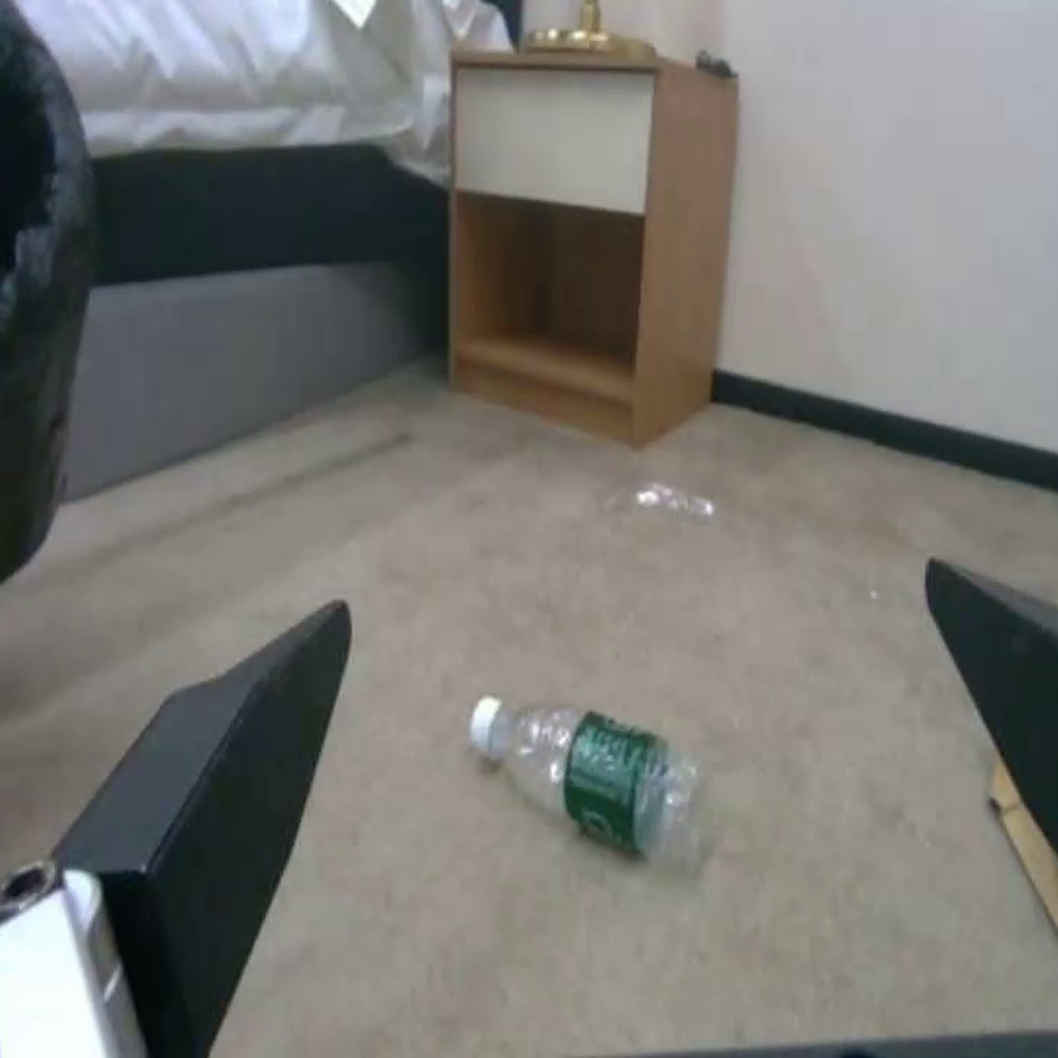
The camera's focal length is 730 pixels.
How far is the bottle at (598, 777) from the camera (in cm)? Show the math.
Actual size ≈ 17.3 cm
Endpoints: (471, 729), (698, 815)
Apparent size = √((698 − 471)² + (815 − 729)²) = 243 px
Distance from the camera = focal length × actual size / apparent size = 730 × 17.3 / 243 = 52.0 cm
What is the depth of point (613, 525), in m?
0.933
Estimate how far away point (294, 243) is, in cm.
110.5
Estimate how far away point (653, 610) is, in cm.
77.1
